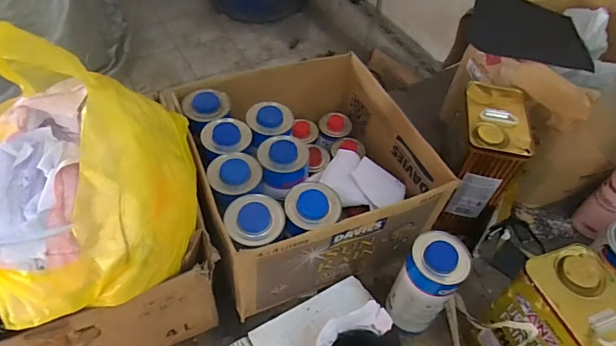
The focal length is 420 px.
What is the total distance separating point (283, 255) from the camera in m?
0.576

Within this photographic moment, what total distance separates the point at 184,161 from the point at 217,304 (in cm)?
24.8

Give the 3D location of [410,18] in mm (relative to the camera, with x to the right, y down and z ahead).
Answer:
(532, -797, 2160)

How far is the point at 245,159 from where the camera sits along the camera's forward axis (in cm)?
64.1

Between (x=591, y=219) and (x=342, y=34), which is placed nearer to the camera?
(x=591, y=219)

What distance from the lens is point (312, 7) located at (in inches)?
92.65

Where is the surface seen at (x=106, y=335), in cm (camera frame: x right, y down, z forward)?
(-26.2, 21.2, 54.2)

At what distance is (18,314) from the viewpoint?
1.272 feet

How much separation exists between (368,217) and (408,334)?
0.243m

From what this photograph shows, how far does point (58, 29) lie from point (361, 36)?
1.434 meters

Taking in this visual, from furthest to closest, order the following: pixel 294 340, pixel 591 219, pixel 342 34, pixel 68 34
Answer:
pixel 342 34
pixel 68 34
pixel 591 219
pixel 294 340

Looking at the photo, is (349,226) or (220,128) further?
(220,128)

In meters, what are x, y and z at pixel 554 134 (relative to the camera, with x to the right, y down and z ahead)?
(0.440, -0.068, 0.745)

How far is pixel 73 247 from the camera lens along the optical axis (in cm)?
43.5

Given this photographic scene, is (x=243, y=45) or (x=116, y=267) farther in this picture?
(x=243, y=45)

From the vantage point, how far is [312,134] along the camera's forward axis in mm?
883

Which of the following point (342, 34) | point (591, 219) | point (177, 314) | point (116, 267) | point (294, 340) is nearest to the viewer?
point (116, 267)

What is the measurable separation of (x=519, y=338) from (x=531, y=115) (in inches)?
15.30

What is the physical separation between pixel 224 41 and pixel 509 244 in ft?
6.427

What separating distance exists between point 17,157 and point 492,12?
91.8 cm

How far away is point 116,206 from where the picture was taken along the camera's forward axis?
42.9 centimetres

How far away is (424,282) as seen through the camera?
23.07 inches

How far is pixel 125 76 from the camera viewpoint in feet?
6.819
